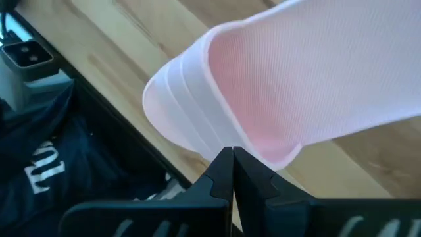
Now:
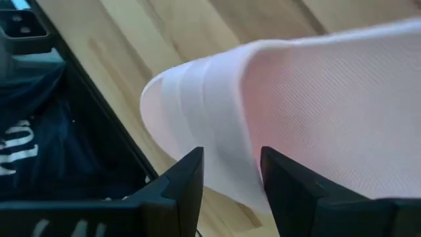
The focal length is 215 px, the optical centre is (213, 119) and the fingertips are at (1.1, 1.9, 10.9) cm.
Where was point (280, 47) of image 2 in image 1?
[236, 26]
